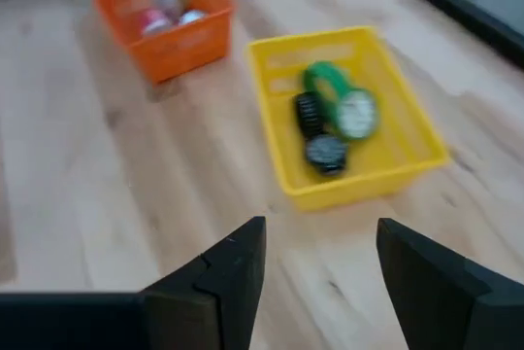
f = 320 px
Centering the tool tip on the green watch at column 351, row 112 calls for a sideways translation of 38 millimetres to the right.
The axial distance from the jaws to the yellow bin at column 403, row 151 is 148 millimetres.
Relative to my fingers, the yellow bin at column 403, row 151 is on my right.
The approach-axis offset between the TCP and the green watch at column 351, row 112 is 169 millimetres.
